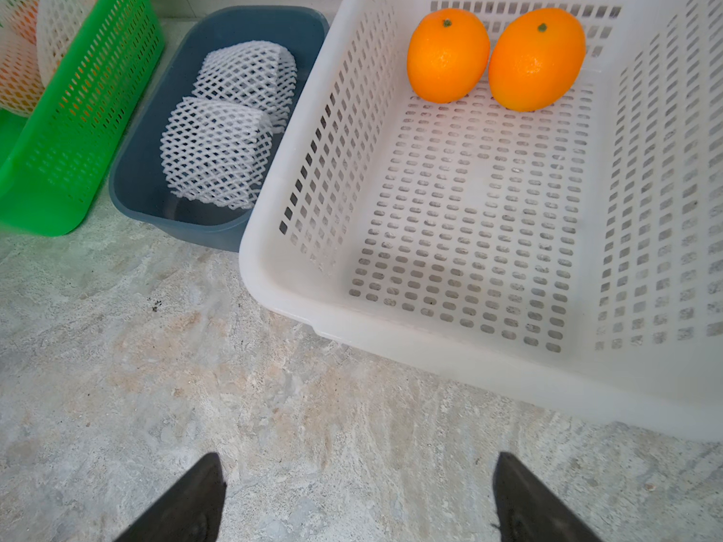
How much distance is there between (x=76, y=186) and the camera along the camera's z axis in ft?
1.137

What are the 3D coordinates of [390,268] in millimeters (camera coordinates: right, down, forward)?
(25, -1, 285)

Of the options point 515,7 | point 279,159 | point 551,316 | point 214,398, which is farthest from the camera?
point 515,7

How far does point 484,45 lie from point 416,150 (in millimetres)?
102

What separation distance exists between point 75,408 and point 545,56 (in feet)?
1.651

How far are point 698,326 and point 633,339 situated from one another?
0.124 feet

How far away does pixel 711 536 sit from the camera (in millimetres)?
200

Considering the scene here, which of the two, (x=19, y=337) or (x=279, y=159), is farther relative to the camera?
(x=19, y=337)

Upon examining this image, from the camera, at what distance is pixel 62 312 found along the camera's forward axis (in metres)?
0.329

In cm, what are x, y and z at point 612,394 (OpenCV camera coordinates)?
(11.0, 5.1, 14.3)

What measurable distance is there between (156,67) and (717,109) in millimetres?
577

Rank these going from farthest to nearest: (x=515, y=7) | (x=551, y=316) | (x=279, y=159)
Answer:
(x=515, y=7) → (x=551, y=316) → (x=279, y=159)

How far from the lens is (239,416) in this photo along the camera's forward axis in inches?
10.48

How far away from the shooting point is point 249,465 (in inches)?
9.89

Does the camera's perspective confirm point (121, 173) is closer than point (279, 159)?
No

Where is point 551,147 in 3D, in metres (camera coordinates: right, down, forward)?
(0.174, -0.105, 0.305)

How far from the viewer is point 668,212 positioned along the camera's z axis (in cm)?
20.8

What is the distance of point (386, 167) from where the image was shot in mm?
321

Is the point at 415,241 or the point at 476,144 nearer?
the point at 415,241

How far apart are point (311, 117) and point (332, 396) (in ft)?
0.650

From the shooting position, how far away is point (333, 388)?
0.863 ft

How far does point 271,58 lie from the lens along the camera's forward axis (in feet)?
1.099

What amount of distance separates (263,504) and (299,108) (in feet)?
0.897
